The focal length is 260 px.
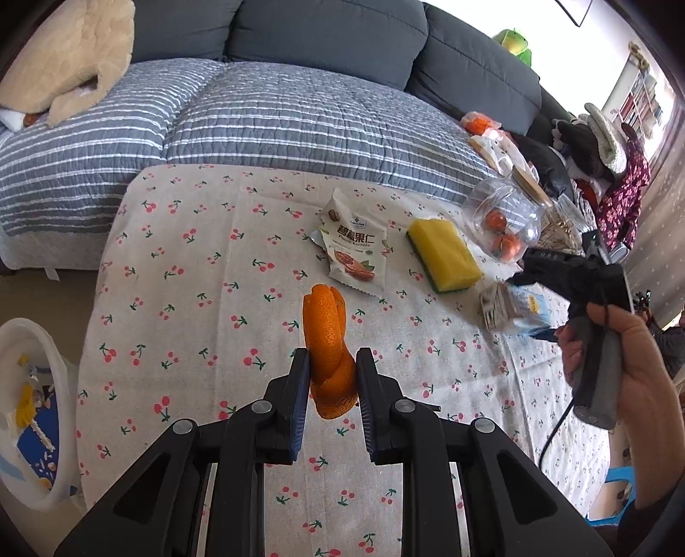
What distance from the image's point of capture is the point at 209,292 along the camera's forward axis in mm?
192

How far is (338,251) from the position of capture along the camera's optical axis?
0.25 metres

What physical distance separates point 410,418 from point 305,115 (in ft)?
1.24

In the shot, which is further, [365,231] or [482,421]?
[365,231]

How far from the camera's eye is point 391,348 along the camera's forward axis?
217 mm

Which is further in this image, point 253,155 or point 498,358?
point 253,155

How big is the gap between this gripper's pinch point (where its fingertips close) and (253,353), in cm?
7.7

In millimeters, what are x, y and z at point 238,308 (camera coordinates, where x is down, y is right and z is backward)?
(15, -74, -193)

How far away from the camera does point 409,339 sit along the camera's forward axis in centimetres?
22.8

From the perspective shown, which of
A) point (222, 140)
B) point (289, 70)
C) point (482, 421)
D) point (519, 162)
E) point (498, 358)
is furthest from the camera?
point (519, 162)

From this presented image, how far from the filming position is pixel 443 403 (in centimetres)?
20.1

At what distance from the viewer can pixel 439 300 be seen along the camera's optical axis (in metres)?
0.27

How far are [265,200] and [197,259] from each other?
0.10 metres

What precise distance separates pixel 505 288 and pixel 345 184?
0.23 metres

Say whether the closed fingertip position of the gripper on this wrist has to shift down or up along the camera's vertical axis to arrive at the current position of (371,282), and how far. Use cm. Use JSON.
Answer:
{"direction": "up", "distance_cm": 4.1}

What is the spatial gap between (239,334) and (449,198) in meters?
0.38

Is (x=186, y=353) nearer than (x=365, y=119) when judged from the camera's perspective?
Yes

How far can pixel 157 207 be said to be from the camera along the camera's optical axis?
21.6 cm

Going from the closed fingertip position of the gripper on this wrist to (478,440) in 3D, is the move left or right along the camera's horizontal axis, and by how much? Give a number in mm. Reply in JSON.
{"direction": "right", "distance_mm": 40}

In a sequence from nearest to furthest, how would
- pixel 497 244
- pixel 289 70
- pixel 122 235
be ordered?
pixel 122 235 → pixel 497 244 → pixel 289 70

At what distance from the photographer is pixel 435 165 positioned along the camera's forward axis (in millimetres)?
365

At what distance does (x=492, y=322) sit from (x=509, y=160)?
0.47 metres

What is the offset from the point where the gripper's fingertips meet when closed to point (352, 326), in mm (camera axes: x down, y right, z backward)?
(-4, 15, -86)

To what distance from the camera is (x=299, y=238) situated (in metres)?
0.25

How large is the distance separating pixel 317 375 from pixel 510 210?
0.34m

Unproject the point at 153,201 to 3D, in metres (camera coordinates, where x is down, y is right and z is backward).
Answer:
(-0.091, -0.190, -0.216)

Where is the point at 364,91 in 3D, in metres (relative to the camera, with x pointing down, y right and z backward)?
(-0.458, 0.067, -0.483)
